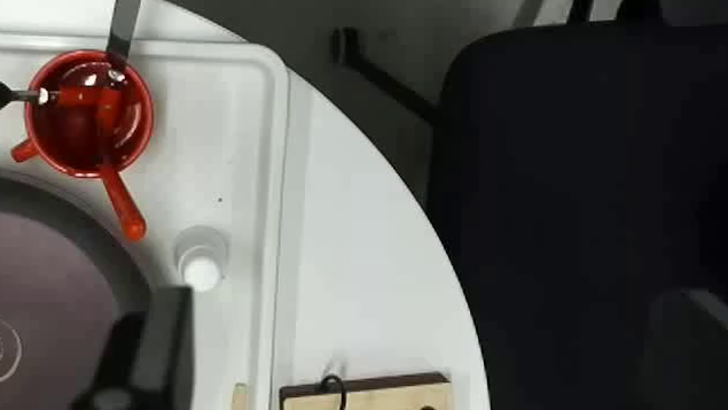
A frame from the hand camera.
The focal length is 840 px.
(1) What is the distance between the camera and the point at (586, 82)?
Solution: 101.4cm
(2) What is the distance between the camera and the point at (45, 329)?
Solution: 67.3cm
(3) What is the distance between the camera and the point at (107, 12)?
Solution: 63.7cm
(4) What is the distance between the camera and the point at (368, 379)?
Solution: 73.9cm
(5) What is the distance between the camera and the point at (353, 191)?
Solution: 71.1cm
